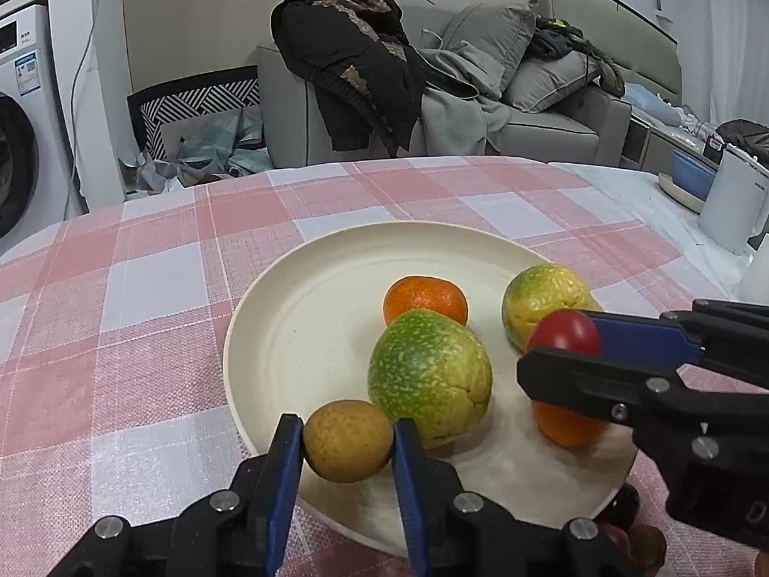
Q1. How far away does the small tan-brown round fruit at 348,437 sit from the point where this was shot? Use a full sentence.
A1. The estimated depth of the small tan-brown round fruit at 348,437 from the camera is 11 centimeters.

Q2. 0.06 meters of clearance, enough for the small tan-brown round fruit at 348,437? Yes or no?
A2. Yes.

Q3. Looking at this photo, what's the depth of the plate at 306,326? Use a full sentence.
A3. Measured from the camera, the plate at 306,326 is 19 centimeters away.

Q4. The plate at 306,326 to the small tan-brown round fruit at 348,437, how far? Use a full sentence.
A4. The direct distance between the plate at 306,326 and the small tan-brown round fruit at 348,437 works out to 9 centimeters.

